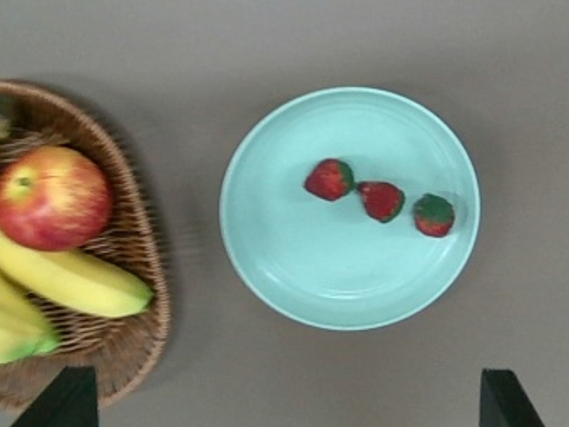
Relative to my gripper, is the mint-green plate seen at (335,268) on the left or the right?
Right.
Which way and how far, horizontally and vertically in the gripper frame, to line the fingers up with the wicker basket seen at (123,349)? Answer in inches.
6.4 in left / 5.6 in down.
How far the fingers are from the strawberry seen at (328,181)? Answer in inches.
Approx. 12.5 in.
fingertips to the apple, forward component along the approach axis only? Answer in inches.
Approx. 10.7 in.
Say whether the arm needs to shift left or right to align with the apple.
Left.
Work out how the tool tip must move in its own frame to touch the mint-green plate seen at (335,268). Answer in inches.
0.5 in right / 3.0 in down / 14.1 in forward.
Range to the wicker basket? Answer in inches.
Approx. 20.9 in.
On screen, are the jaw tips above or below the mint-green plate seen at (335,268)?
Below.
